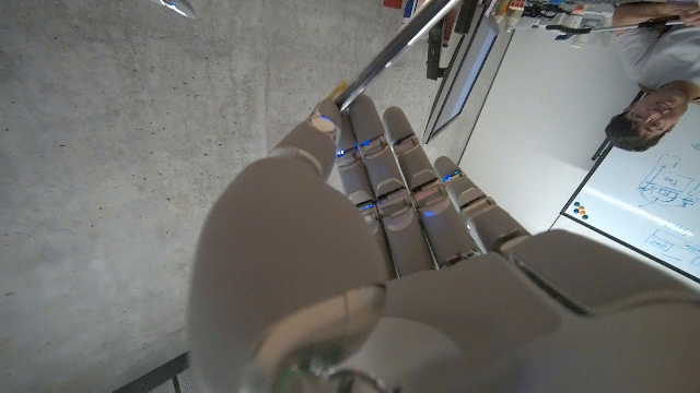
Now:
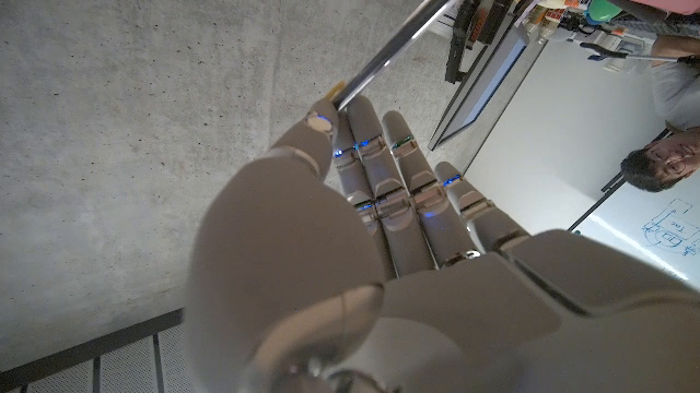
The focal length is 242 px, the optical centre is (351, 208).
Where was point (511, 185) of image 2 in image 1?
[504, 170]
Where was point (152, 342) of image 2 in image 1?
[172, 385]
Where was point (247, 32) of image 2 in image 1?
[237, 61]
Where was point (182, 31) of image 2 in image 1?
[176, 69]
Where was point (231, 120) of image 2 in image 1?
[230, 147]
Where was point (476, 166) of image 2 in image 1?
[468, 156]
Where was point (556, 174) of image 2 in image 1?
[545, 151]
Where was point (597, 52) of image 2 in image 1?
[563, 32]
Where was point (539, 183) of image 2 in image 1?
[531, 164]
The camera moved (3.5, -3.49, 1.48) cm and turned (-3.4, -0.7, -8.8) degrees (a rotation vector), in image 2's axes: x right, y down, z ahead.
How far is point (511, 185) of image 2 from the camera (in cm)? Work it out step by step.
Match in image 1: (504, 170)
Lens distortion: small
Without the rotation = (504, 170) rotated by (3.4, 0.7, 8.8) degrees = (515, 179)
Shift in y = 179 − 185 = -6 px, too small to triangulate
Estimated depth ≈ 190.6 cm
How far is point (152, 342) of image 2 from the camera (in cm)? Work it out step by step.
Match in image 1: (172, 385)
Lens distortion: small, but non-square pixels can throw off triangulation
Estimated depth ≈ 117.3 cm
